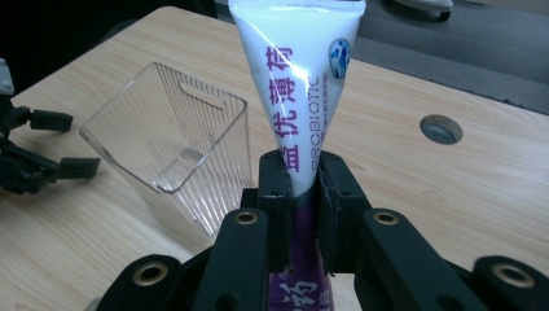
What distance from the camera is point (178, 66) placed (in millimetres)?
440

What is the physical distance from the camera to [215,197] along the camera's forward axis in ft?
0.776

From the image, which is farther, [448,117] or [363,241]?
[448,117]

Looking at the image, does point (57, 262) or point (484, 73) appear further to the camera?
point (484, 73)

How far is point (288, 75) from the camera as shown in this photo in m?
0.072

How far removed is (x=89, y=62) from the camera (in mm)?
458

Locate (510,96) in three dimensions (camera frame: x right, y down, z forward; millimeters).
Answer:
(995, -246, 1173)

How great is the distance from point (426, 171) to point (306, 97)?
0.939 feet

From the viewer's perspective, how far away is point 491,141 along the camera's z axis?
1.074ft

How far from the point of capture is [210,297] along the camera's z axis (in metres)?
0.046

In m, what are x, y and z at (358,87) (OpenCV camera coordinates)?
(0.117, -0.095, 0.393)

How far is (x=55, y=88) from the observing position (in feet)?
1.383

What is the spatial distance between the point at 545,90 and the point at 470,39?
1.384ft

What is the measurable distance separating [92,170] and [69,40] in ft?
4.490

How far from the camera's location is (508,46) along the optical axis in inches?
54.32

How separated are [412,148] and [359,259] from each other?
29.1 centimetres

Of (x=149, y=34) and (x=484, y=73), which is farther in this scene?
(x=484, y=73)

